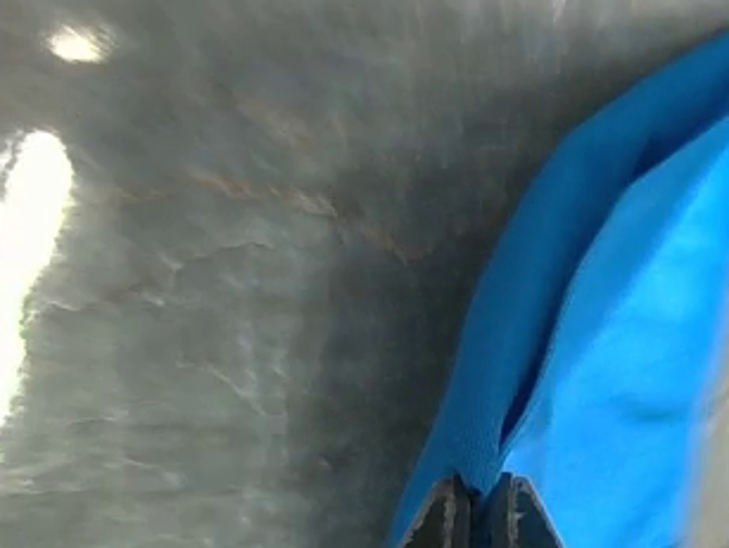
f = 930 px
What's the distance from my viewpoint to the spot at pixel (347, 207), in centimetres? 24.6 centimetres
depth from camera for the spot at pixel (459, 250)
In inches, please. 10.7 inches
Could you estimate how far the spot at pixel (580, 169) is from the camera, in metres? 0.251 metres
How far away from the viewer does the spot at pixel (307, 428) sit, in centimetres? 27.1 centimetres
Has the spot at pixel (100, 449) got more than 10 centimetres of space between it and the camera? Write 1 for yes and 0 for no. 1
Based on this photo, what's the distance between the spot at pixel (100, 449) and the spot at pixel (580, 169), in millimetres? 144 millimetres
